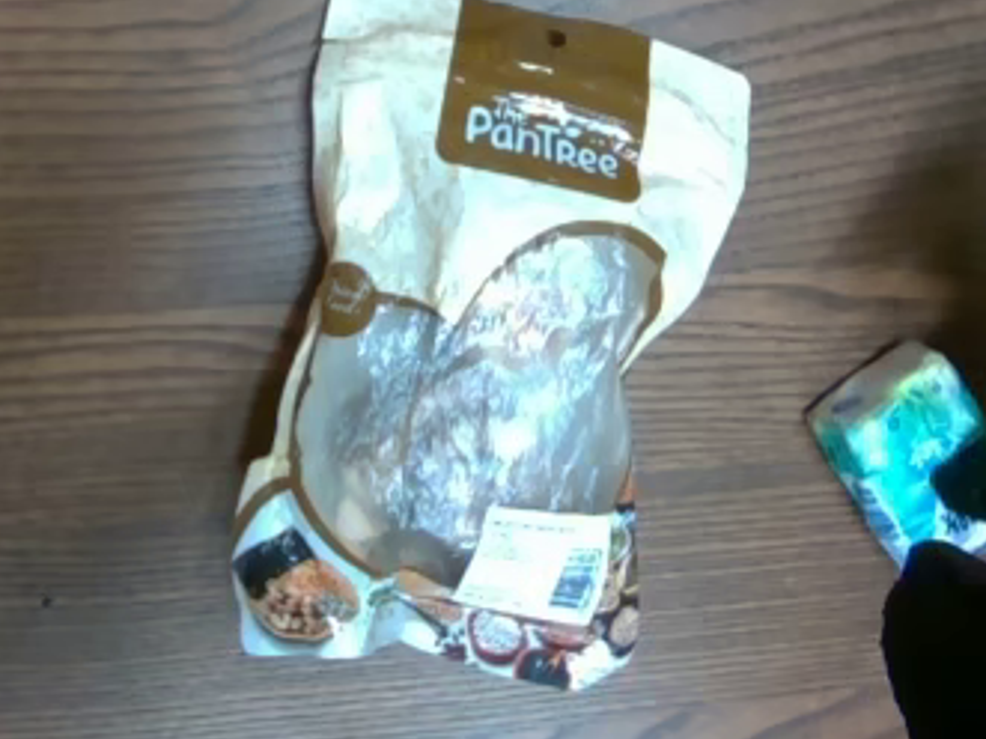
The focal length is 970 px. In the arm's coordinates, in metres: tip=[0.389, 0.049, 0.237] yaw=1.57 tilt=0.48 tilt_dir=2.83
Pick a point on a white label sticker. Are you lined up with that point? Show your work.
White label sticker: pixel (540, 564)
Spot straight below the gripper: (314, 344)
Gap right in the image ≈ 0.072 m
Gap up in the image ≈ -0.070 m
Image right, in the arm's axes = (cos(yaw), sin(yaw)) = (cos(1.57), sin(1.57)) = (0.001, 1.000)
Image up, in the arm's axes = (-sin(yaw), cos(yaw)) = (-1.000, 0.001)
Move = gap right * image right + gap up * image up = 0.072 * (0.001, 1.000) + (-0.070) * (-1.000, 0.001) = (0.070, 0.072) m
New position = tip + move = (0.389, 0.049) + (0.070, 0.072) = (0.459, 0.121) m
Length of the move = sqrt(0.070^2 + 0.072^2) = 0.100 m
Lined up (within 0.02 m)? 0.100 >= 0.02, so no
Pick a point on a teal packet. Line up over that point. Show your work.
Teal packet: pixel (898, 415)
Spot straight below the gripper: (314, 344)
Gap right in the image ≈ 0.209 m
Gap up in the image ≈ -0.029 m
Image right, in the arm's axes = (cos(yaw), sin(yaw)) = (cos(1.57), sin(1.57)) = (0.001, 1.000)
Image up, in the arm's axes = (-sin(yaw), cos(yaw)) = (-1.000, 0.001)
Move = gap right * image right + gap up * image up = 0.209 * (0.001, 1.000) + (-0.029) * (-1.000, 0.001) = (0.029, 0.209) m
New position = tip + move = (0.389, 0.049) + (0.029, 0.209) = (0.418, 0.258) m
Length of the move = sqrt(0.029^2 + 0.209^2) = 0.211 m
Lined up before the move (within 0.02 m)? 0.211 >= 0.02, so no
